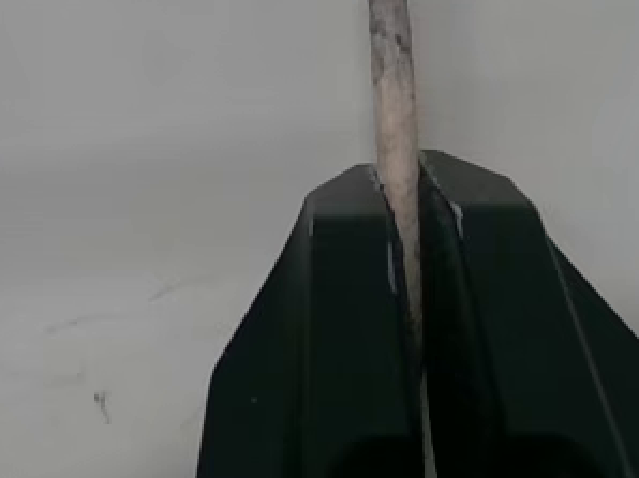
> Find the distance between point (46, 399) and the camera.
0.095 m
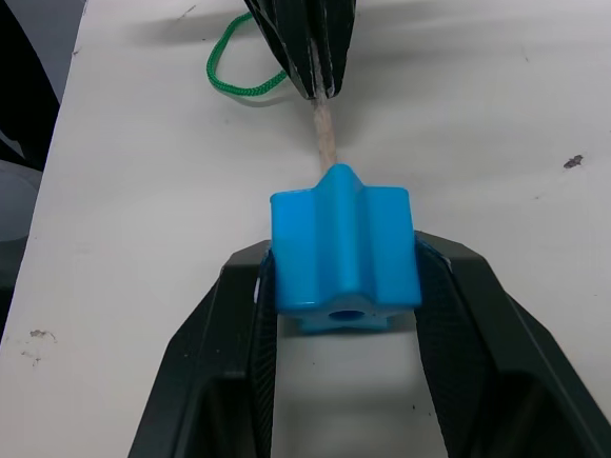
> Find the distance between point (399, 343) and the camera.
0.091 m
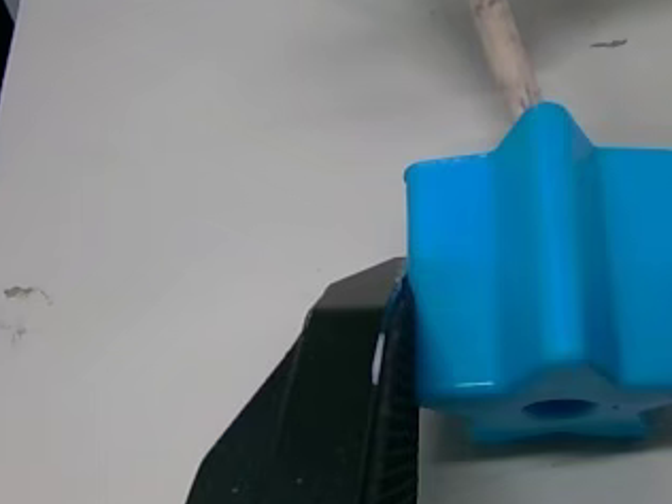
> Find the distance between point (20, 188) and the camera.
0.127 m
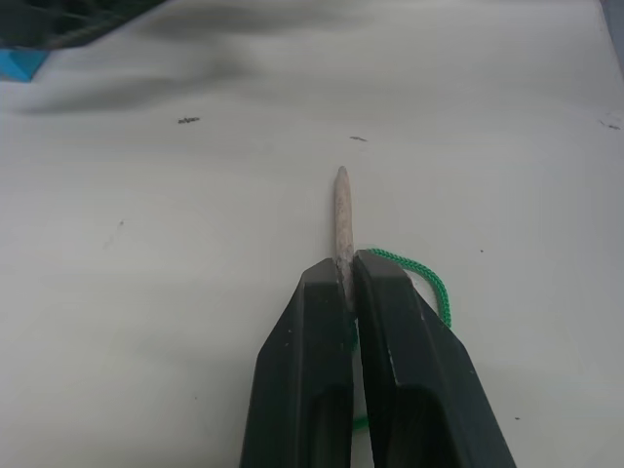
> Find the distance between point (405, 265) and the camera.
0.103 m
